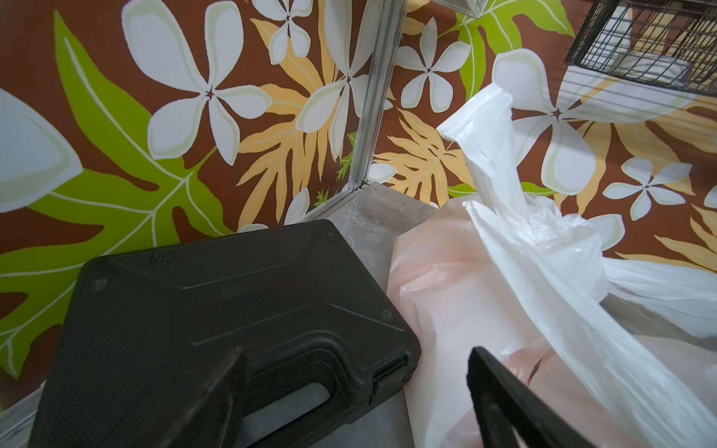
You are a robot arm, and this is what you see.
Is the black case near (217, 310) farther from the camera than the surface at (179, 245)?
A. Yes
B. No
B. No
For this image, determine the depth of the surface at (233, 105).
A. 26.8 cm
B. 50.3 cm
A. 26.8 cm
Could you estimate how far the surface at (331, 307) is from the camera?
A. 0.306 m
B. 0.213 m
B. 0.213 m
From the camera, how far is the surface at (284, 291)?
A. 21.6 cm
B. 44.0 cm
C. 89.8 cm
A. 21.6 cm
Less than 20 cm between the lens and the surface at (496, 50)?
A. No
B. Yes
A. No
